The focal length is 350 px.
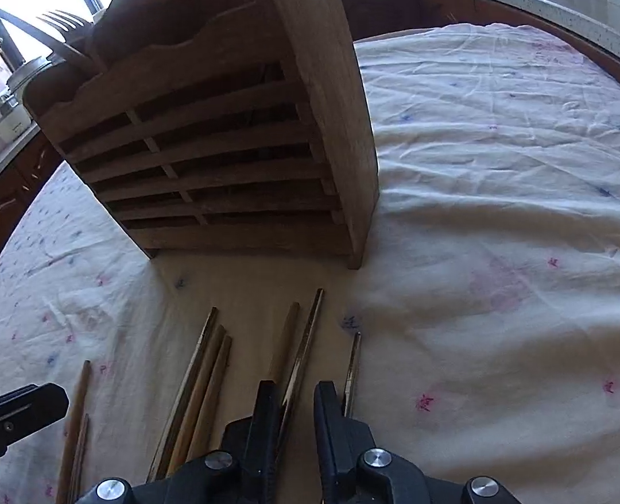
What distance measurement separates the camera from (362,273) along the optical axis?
0.512 ft

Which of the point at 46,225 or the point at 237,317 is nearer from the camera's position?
the point at 237,317

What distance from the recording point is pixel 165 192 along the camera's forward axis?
0.16 metres

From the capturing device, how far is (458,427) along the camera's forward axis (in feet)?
0.33

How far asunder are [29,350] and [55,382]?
5.7cm

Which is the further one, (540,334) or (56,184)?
(56,184)

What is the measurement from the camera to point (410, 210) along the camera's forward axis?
0.570 feet

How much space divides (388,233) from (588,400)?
4.60 inches

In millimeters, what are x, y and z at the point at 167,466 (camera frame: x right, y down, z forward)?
(-57, 84, 114)

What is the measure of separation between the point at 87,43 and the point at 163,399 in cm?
15.5

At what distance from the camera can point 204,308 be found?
168 mm

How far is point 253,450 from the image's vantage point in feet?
0.26

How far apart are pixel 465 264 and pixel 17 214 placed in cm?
132.3

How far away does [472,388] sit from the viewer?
10.8 centimetres

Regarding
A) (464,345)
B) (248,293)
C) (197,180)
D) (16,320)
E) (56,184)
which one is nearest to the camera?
(464,345)

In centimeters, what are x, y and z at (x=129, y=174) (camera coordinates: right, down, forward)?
(-8.9, -4.1, 15.8)

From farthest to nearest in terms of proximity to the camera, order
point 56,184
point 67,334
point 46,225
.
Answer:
point 56,184
point 46,225
point 67,334

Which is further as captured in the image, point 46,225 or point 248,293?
point 46,225

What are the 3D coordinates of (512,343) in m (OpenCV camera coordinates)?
(0.077, 0.032, 0.114)

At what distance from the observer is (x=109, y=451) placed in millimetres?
125

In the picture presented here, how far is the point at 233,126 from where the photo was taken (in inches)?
4.72

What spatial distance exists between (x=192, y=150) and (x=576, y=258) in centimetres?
17.2
